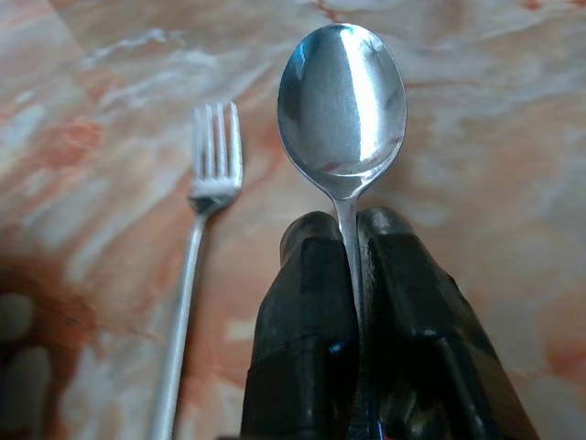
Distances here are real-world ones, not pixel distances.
The estimated distance from the point at x=341, y=66 to the point at x=226, y=280 is three inches.
Checking the point at x=341, y=66 against the point at x=73, y=227, the one with less depth is the point at x=341, y=66.
In camera coordinates, the point at x=226, y=280 has a depth of six inches.
Of the point at x=141, y=127 and the point at x=228, y=157, the more remote from the camera is the point at x=141, y=127.
The z-distance from the camera to the point at x=493, y=116 is six inches.
The point at x=144, y=217 appears at a camera distance of seven inches.
